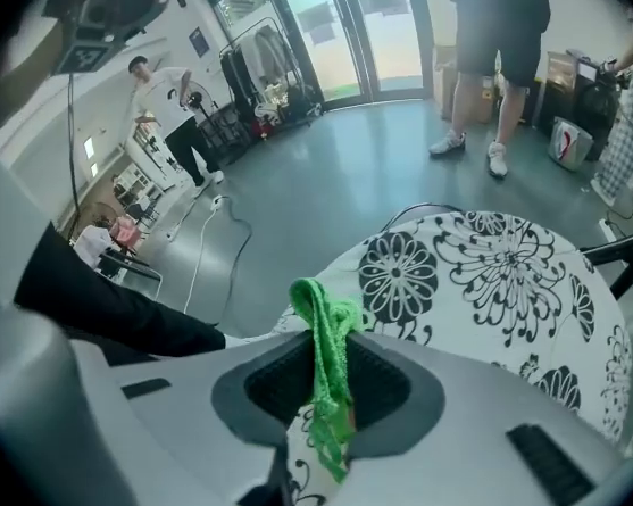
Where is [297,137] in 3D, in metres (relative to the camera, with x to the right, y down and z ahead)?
(-0.252, -1.379, 1.811)

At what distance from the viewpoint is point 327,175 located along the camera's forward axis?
43.07 inches

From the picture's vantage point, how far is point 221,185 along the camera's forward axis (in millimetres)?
1796

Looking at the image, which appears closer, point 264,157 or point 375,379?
point 375,379

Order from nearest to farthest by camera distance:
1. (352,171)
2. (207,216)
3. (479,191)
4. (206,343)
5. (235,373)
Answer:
(235,373) → (206,343) → (479,191) → (352,171) → (207,216)

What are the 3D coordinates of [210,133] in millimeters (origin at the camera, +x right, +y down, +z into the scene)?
(-1804, -1961, 2293)

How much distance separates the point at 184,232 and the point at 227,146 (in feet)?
5.945

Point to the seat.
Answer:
[502, 279]

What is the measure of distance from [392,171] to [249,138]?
2427 millimetres

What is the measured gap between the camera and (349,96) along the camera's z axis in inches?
70.94

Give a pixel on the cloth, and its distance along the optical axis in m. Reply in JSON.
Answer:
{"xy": [330, 381], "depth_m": 0.090}

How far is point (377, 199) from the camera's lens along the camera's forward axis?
0.814m

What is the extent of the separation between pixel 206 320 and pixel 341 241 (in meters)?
0.816

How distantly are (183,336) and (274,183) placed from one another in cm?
121.7

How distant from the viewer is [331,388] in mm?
88

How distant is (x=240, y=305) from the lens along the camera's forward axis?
2.560ft

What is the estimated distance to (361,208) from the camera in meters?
0.822

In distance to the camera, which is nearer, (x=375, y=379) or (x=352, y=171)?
(x=375, y=379)

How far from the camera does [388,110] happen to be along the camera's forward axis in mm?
1480
